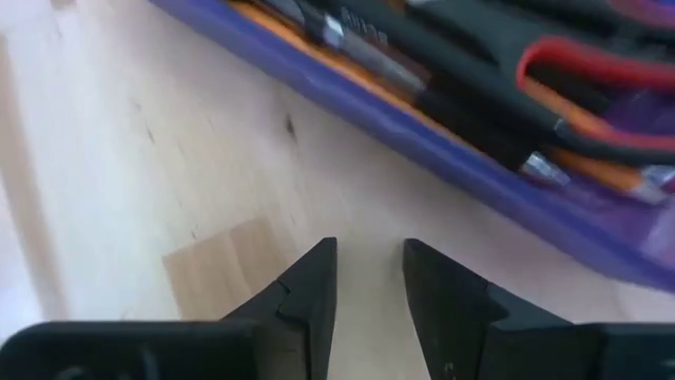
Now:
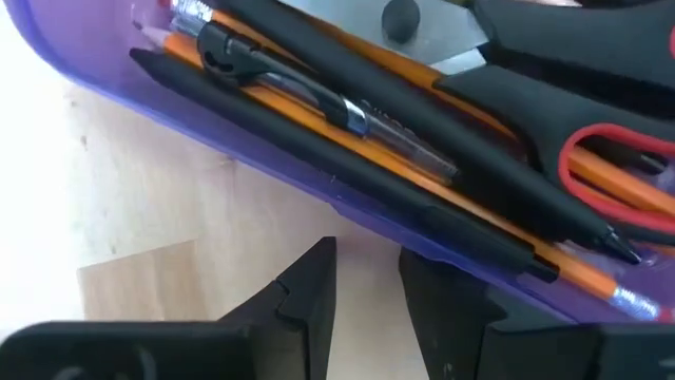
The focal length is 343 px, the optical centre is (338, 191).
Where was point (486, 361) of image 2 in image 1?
on the gripper
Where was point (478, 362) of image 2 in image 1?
on the gripper
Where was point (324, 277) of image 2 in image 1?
on the gripper
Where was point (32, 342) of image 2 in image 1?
on the gripper
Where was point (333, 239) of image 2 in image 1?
on the gripper
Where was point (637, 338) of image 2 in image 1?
on the gripper
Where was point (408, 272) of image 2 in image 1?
on the gripper
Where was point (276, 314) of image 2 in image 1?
on the gripper
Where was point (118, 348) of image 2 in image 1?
on the gripper
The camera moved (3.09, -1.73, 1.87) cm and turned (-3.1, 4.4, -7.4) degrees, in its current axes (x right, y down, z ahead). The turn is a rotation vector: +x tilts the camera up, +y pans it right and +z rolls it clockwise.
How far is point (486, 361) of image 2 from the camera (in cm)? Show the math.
In image 1: it moves with the camera, so can't triangulate
Depth by eye ≈ 5.8 cm
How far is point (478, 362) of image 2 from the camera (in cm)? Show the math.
In image 1: it moves with the camera, so can't triangulate
Depth by eye ≈ 6.1 cm
